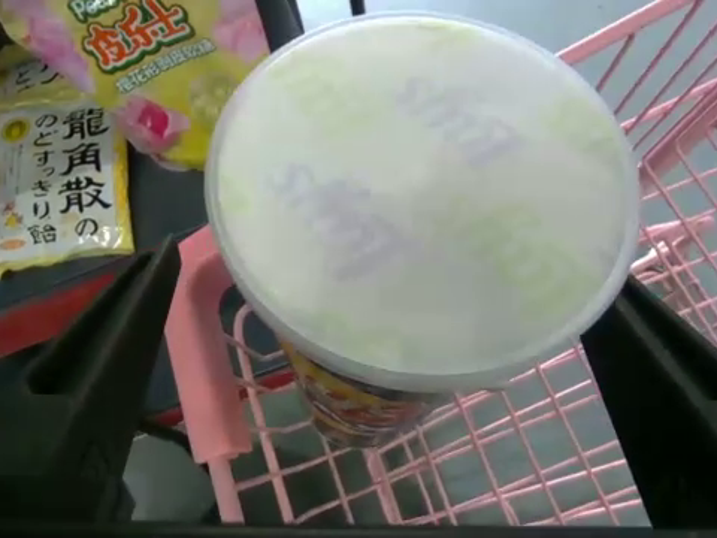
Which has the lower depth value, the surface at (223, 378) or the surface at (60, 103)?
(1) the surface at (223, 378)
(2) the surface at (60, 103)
(1)
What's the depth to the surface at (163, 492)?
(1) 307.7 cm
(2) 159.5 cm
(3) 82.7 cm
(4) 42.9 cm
(3)
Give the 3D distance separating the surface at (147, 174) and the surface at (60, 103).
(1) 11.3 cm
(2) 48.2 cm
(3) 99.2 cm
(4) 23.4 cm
(1)
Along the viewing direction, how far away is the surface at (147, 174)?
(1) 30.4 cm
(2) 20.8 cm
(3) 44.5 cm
(3)
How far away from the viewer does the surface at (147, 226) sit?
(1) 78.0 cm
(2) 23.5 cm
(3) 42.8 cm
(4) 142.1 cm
(3)
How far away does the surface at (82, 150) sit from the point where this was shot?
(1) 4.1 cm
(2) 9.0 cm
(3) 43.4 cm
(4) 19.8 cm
(3)
